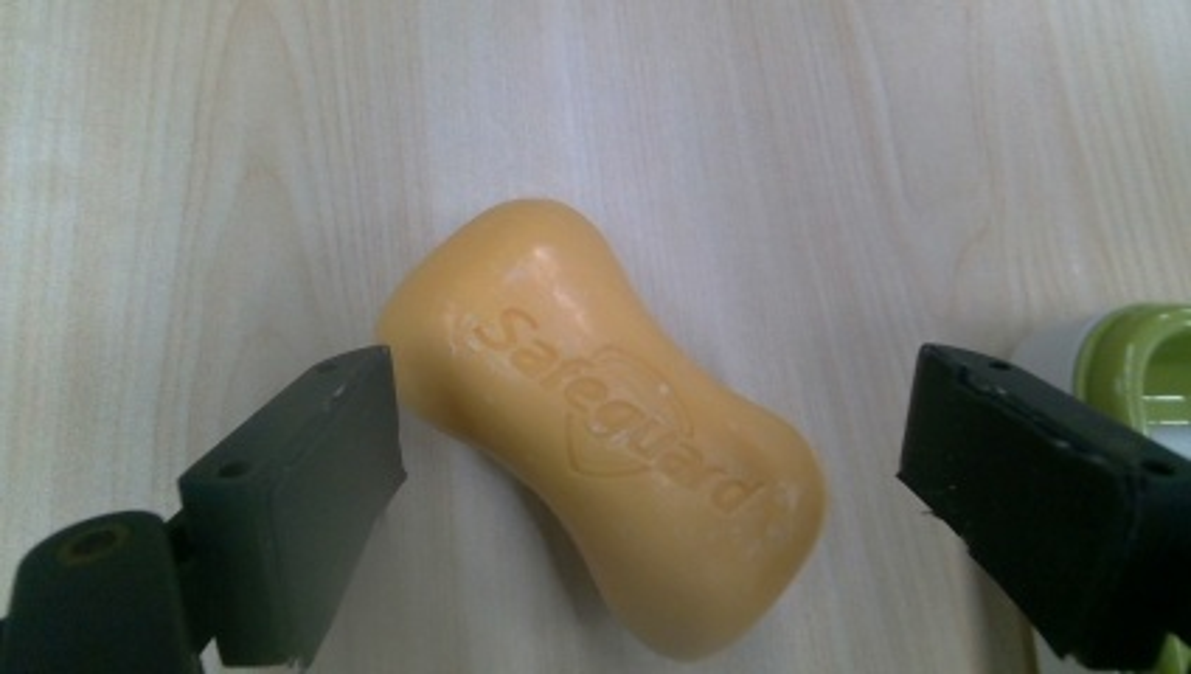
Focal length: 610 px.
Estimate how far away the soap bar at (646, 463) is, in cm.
11.1
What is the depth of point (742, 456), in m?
0.11
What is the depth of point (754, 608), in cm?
10.8
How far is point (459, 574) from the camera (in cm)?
12.7
